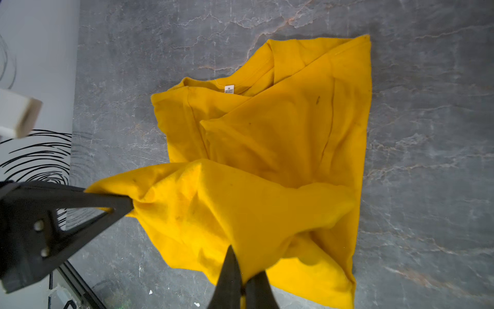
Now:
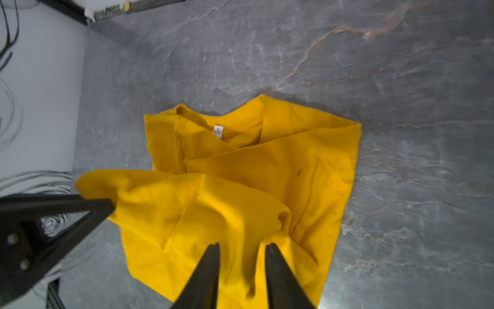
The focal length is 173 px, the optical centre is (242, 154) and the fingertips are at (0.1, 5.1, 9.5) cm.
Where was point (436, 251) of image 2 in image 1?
[443, 151]
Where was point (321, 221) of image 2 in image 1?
[348, 135]
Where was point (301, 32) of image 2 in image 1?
out of view
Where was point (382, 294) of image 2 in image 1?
[391, 197]
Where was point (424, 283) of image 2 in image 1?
[430, 181]
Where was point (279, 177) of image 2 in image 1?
[299, 112]
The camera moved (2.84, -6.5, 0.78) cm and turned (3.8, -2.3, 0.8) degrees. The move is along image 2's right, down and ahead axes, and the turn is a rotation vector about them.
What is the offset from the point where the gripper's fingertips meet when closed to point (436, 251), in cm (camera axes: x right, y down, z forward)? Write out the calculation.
Same point in image 1: (443, 151)
Lens distortion: small
With the camera's turn undone = (443, 151) rotated by (-3.8, 2.3, -0.8) degrees = (460, 160)
Parallax in y = 160 - 251 = -91 px
Pixels from centre = 160 - 154 = 6 px
Depth = (focal length × move down - pixels from centre × move ahead) / parallax = (173 × (-6.5) - 6 × 0.78) / (-91) = (-1124.5 - 4.68) / (-91) = -1129.18 / (-91) = 12.4 cm
Right of the camera ≈ 14.0 cm
Down from the camera ≈ 6.6 cm
From the fingertips = (right, down, depth) - fingertips = (14.0, 6.6, 12.4) - (0.1, 5.1, 9.5) = (13.9, 1.5, 2.9) cm
Would closing now pinch that exact spot? no
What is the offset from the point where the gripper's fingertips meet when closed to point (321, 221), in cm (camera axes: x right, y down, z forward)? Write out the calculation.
Same point in image 1: (348, 135)
Lens distortion: small, but non-square pixels can throw off triangulation
Depth ≈ 16.2 cm
Right of the camera ≈ 7.5 cm
Down from the camera ≈ 5.9 cm
From the fingertips = (right, down, depth) - fingertips = (7.5, 5.9, 16.2) - (0.1, 5.1, 9.5) = (7.4, 0.8, 6.7) cm
Would closing now pinch that exact spot? no
